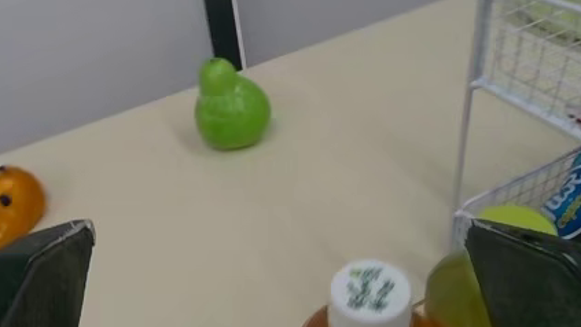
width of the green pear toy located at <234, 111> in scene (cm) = 7.0
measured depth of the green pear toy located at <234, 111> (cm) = 51.2
